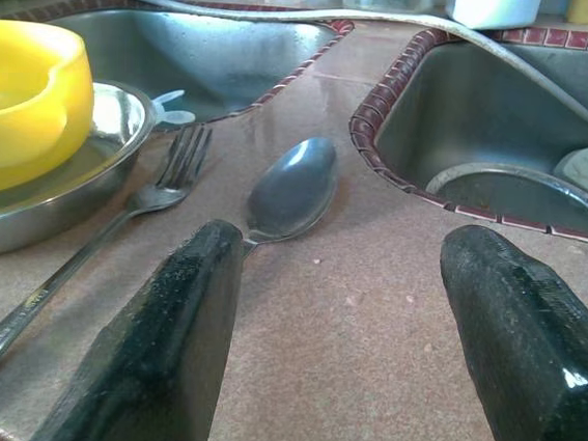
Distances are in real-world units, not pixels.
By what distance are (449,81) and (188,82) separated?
0.364m

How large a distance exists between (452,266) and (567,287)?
0.029 m

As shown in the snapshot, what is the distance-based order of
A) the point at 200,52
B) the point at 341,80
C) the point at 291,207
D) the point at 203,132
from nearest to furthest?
the point at 291,207 → the point at 203,132 → the point at 341,80 → the point at 200,52

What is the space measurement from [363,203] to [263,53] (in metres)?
0.403

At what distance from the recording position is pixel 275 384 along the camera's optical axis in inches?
4.89

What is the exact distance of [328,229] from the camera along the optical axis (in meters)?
0.178

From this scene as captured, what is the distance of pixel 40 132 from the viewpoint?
14.8cm

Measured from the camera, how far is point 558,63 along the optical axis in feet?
1.331

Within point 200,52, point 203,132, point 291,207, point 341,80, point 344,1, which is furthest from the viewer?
point 200,52

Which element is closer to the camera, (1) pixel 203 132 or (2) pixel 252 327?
(2) pixel 252 327

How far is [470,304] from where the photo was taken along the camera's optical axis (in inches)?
3.35

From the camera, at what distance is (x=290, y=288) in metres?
0.153

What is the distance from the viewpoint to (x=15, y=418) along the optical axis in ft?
0.396

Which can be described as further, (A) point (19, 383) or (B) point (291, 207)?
(B) point (291, 207)

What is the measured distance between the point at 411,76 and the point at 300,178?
22.7cm

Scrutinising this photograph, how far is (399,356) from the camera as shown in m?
0.129

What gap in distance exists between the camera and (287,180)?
0.172 meters

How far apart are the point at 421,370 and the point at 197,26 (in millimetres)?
547

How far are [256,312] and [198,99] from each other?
0.527 metres

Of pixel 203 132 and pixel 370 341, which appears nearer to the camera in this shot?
pixel 370 341

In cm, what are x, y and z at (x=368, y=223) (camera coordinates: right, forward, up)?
(3.2, 18.0, -0.1)

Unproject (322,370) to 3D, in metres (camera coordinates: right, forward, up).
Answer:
(0.009, 0.126, -0.045)

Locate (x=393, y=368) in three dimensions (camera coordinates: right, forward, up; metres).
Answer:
(0.030, 0.126, -0.045)
